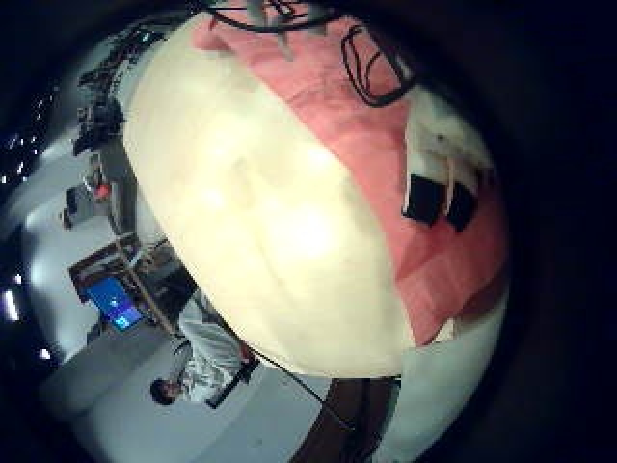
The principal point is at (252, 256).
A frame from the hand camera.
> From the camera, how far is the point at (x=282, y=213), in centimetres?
12.4 centimetres
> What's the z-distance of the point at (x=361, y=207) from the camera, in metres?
0.086 metres
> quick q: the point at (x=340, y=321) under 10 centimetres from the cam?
no
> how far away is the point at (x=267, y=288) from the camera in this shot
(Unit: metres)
0.181 metres
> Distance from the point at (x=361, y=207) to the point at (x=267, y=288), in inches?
5.4 inches
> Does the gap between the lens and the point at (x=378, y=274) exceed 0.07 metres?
yes
